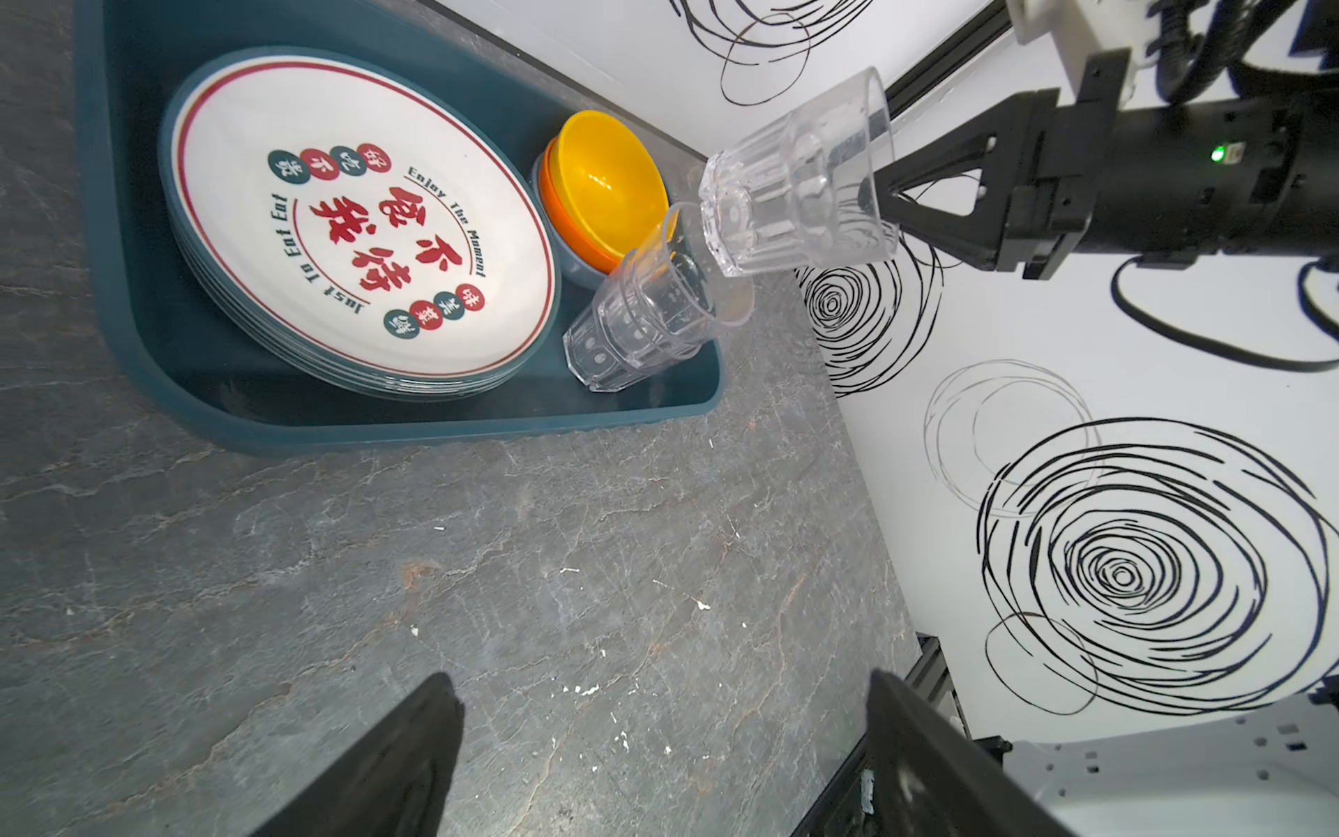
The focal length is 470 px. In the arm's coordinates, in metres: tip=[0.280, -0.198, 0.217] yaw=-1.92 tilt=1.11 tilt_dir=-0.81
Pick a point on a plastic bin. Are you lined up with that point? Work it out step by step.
Plastic bin: at (183, 406)
Spot straight below the gripper: (375, 689)
Error right in the image ≈ -0.099 m
Error up in the image ≈ 0.084 m
Image right, in the arm's axes = (cos(yaw), sin(yaw)) = (cos(-1.92), sin(-1.92)) = (-0.342, -0.940)
Image up, in the arm's axes = (-sin(yaw), cos(yaw)) = (0.940, -0.342)
Move = error right × image right + error up × image up = -0.099 × (-0.342, -0.940) + 0.084 × (0.940, -0.342) = (0.113, 0.064) m
Goal = tip + move = (0.280, -0.198) + (0.113, 0.064) = (0.393, -0.134) m
Distance to move = √(0.113² + 0.064²) = 0.130 m
Lined up (within 0.02 m)? 0.130 ≥ 0.02, so no
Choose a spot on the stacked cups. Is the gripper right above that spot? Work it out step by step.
Stacked cups: at (646, 319)
Spot straight below the gripper: (375, 689)
Error right in the image ≈ 0.094 m
Error up in the image ≈ 0.208 m
Image right, in the arm's axes = (cos(yaw), sin(yaw)) = (cos(-1.92), sin(-1.92)) = (-0.342, -0.940)
Image up, in the arm's axes = (-sin(yaw), cos(yaw)) = (0.940, -0.342)
Move = error right × image right + error up × image up = 0.094 × (-0.342, -0.940) + 0.208 × (0.940, -0.342) = (0.163, -0.159) m
Goal = tip + move = (0.280, -0.198) + (0.163, -0.159) = (0.443, -0.357) m
Distance to move = √(0.163² + (-0.159)²) = 0.228 m
Lined up (within 0.02 m)? 0.228 ≥ 0.02, so no
